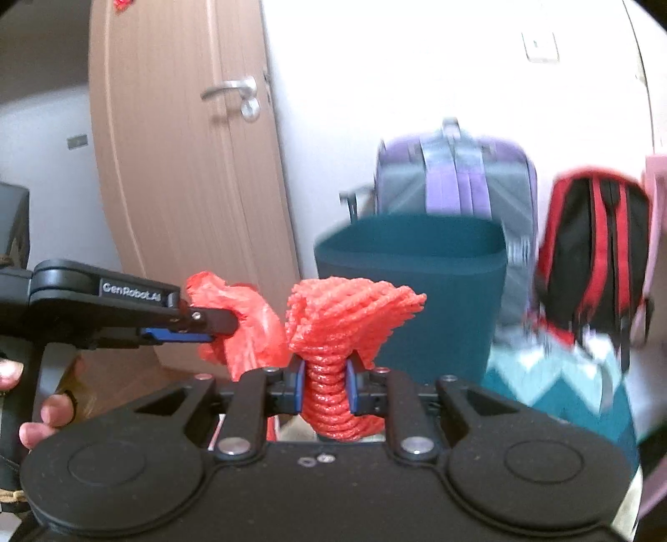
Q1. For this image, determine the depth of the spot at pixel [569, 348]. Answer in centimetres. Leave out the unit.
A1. 49.0

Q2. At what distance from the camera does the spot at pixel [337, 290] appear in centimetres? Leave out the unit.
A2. 11.6

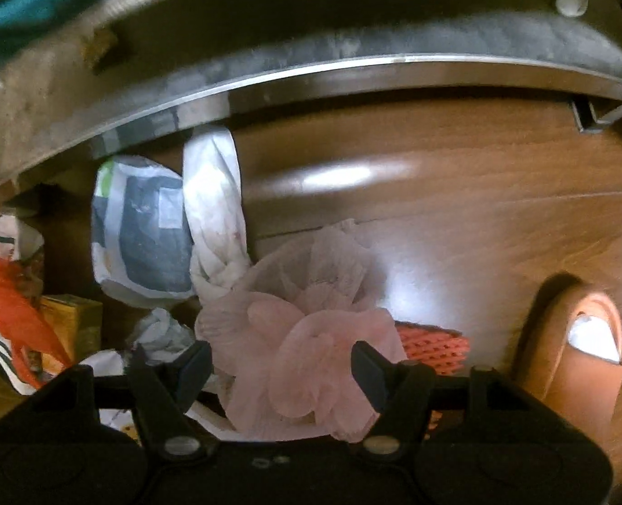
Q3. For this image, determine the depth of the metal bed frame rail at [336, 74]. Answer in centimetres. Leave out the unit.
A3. 15.7

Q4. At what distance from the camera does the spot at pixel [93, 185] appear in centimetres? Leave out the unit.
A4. 27.8

